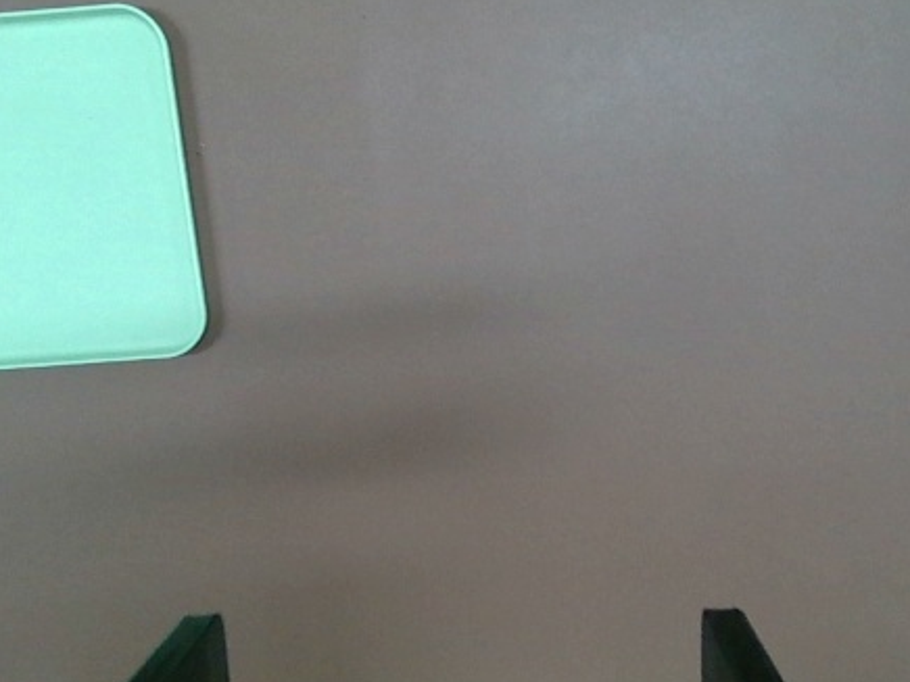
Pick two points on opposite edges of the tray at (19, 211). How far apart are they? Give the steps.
Real span ≈ 26.7 cm
Edges: (1, 14), (27, 366)
Apparent span = √((27 − 1)² + (366 − 14)²) = 353 px
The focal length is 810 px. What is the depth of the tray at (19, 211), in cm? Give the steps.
Depth = focal length × real span / apparent span = 810 × 26.7 / 353 = 61.3 cm
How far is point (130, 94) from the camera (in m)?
0.60
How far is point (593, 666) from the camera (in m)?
0.69
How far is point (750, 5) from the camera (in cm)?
59.0
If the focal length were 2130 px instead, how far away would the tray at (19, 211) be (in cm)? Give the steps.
Depth = focal length × real span / apparent span = 2130 × 26.7 / 353 = 161.1 cm
